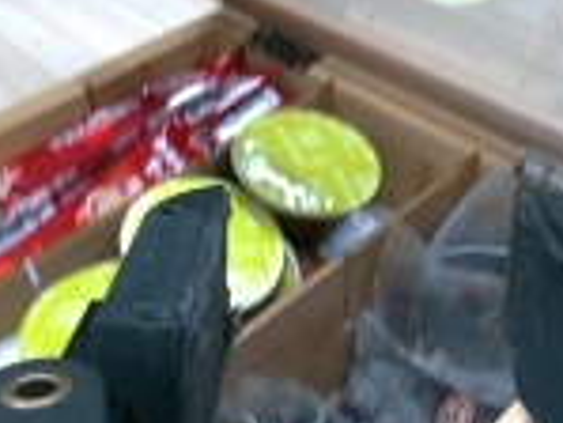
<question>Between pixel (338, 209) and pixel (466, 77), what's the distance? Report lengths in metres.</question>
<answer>0.064 metres</answer>
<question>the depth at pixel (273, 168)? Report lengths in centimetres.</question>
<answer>28.3 centimetres</answer>
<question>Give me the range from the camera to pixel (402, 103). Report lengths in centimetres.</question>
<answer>30.8 centimetres</answer>
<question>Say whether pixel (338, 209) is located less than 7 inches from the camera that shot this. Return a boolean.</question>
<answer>false</answer>
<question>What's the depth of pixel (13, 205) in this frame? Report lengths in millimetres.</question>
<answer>275 millimetres</answer>
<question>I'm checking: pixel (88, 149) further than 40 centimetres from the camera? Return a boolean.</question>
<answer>false</answer>
